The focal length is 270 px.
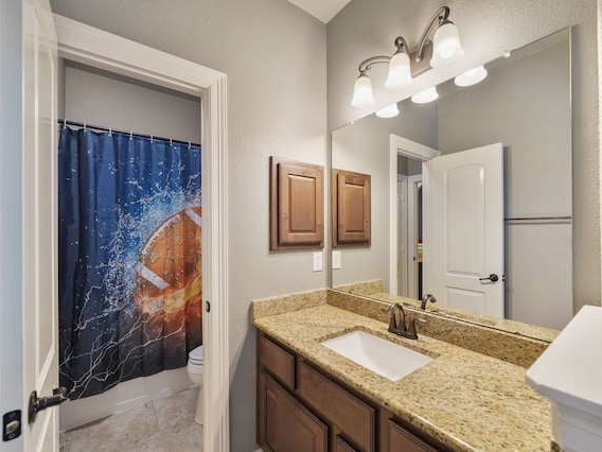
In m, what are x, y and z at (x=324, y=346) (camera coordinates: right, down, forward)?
(0.11, 0.54, 1.21)

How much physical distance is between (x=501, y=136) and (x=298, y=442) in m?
1.55

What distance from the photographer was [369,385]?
86 centimetres

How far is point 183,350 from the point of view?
7.68 ft

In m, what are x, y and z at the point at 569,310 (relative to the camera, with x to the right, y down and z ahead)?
(0.91, 0.29, 0.89)

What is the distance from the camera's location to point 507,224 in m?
1.05

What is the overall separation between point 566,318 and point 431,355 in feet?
1.54

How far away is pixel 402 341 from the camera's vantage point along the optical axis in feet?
3.93

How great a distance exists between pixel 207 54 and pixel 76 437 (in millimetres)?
2512

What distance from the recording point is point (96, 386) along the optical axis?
197 centimetres

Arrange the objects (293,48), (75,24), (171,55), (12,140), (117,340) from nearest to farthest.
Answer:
(12,140) < (75,24) < (171,55) < (293,48) < (117,340)

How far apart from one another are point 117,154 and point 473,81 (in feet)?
7.58

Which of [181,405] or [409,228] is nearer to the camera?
[409,228]

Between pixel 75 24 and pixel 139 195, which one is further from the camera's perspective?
pixel 139 195

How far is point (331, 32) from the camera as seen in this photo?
1.84m

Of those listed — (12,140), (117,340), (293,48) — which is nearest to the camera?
(12,140)

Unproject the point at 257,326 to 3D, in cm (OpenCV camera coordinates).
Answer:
(-24, 55, 150)

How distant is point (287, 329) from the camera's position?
4.51 ft

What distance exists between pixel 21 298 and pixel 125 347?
1.84m

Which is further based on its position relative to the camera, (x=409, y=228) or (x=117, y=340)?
(x=117, y=340)

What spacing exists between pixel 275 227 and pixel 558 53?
140 cm

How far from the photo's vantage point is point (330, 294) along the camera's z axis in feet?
5.90

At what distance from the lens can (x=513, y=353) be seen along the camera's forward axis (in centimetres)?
97
